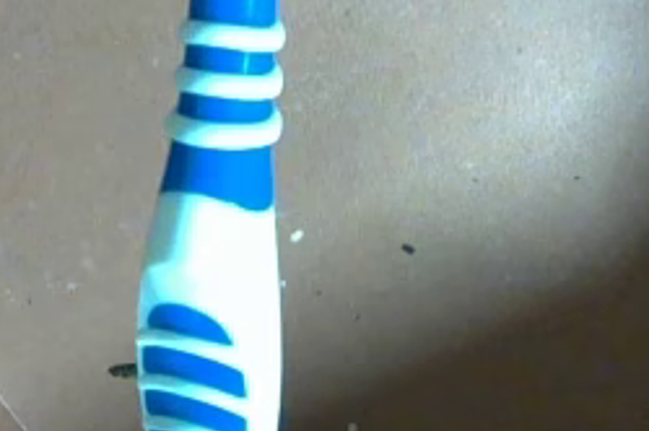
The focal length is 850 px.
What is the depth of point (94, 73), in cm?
13.2
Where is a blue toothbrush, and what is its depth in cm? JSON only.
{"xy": [208, 302], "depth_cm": 7.7}
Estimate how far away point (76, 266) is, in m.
0.147
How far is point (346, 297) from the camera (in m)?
0.149
